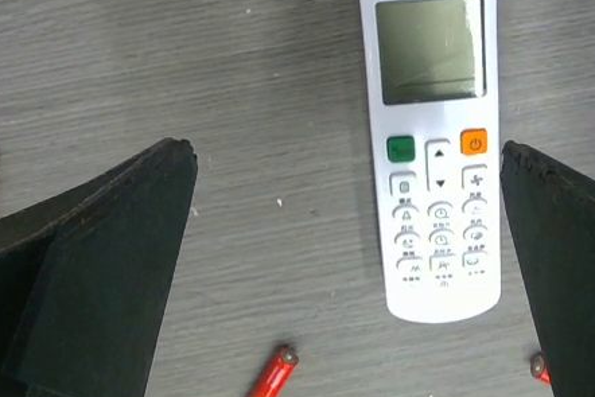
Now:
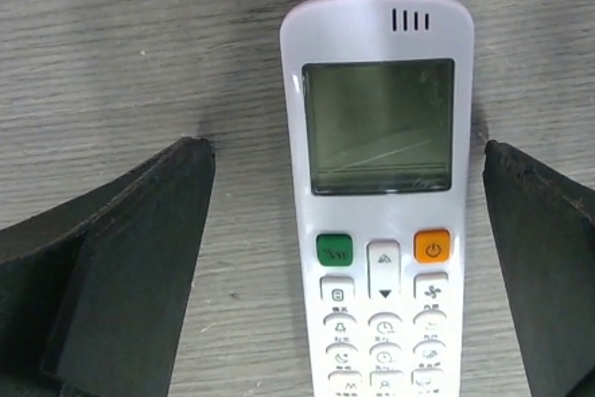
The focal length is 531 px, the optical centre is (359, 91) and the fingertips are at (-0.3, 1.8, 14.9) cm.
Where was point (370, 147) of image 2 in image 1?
[425, 64]
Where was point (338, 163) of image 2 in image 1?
[402, 78]
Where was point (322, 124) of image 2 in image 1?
[389, 48]
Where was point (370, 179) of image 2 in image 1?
[426, 90]
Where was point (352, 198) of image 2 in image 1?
[413, 105]
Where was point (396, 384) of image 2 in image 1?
[451, 265]
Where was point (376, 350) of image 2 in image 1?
[434, 235]
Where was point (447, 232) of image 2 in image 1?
[485, 130]
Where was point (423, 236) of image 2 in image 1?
[467, 133]
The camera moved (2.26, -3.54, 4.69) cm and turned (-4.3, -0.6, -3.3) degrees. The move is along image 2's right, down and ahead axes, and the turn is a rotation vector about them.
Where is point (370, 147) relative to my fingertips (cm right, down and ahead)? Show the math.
Match in image 1: (425, 64)
Lens distortion: small
Without the rotation = (425, 64) rotated by (4.3, 0.6, 3.3) degrees = (434, 28)
Shift in y = 28 − 147 = -119 px
Pixels from centre = 28 − 91 = -63 px
Depth = (focal length × move down − pixels from centre × move ahead) / shift = (531 × (-3.54) − (-63) × 4.69) / (-119) = (-1879.74 − (-295.47)) / (-119) = -1584.27 / (-119) = 13.3 cm
Right of the camera = (x − centre x) × depth / focal length = (370 − 359) × 13.3 / 531 = 0.3 cm
Down from the camera = (y − centre y) × depth / focal length = (147 − 91) × 13.3 / 531 = 1.4 cm
From the fingertips = (right, down, depth) − fingertips = (0.3, 1.4, 13.3) − (-0.3, 1.8, 14.9) = (0.6, -0.4, -1.6) cm
Would the fingertips close on that exact spot? maybe
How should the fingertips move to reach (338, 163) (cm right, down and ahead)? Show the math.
Match in image 1: (402, 78)
Lens distortion: small
Without the rotation = (402, 78) rotated by (4.3, 0.6, 3.3) degrees = (410, 41)
Shift in y = 41 − 163 = -122 px
Pixels from centre = 41 − 91 = -50 px
Depth = (focal length × move down − pixels from centre × move ahead) / shift = (531 × (-3.54) − (-50) × 4.69) / (-122) = (-1879.74 − (-234.5)) / (-122) = -1645.24 / (-122) = 13.5 cm
Right of the camera = (x − centre x) × depth / focal length = (338 − 359) × 13.5 / 531 = -0.5 cm
Down from the camera = (y − centre y) × depth / focal length = (163 − 91) × 13.5 / 531 = 1.8 cm
From the fingertips = (right, down, depth) − fingertips = (-0.5, 1.8, 13.5) − (-0.3, 1.8, 14.9) = (-0.2, 0.0, -1.4) cm
Would the fingertips close on that exact spot? maybe
